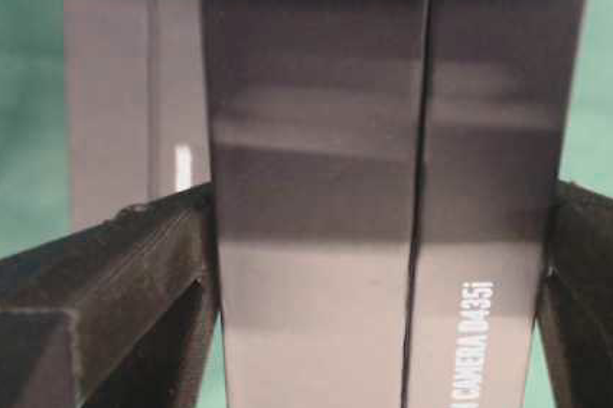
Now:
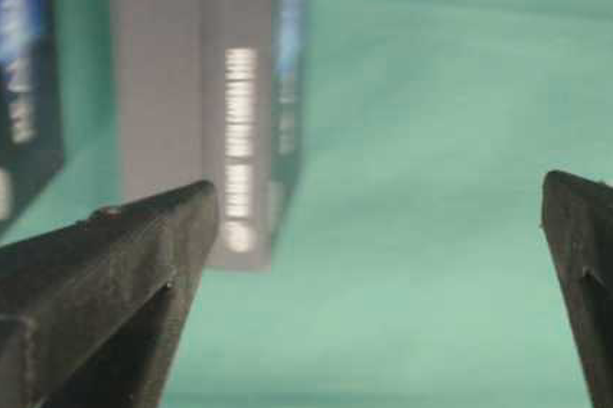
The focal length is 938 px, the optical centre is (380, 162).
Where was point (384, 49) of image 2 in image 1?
hidden
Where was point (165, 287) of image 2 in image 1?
on the gripper
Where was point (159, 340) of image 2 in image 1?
on the gripper
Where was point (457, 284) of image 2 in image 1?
hidden
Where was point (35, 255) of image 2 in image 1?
on the gripper
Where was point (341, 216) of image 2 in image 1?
hidden
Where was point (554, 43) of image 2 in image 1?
out of view
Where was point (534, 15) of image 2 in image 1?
out of view
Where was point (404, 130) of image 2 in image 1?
hidden
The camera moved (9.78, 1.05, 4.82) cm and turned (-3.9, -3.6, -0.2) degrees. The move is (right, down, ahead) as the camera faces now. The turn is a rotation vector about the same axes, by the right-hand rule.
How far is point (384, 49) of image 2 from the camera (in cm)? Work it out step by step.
In image 1: hidden, so can't triangulate
Depth by eye ≈ 39.9 cm
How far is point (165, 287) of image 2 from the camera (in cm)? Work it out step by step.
In image 1: it moves with the camera, so can't triangulate
Depth by eye ≈ 13.9 cm
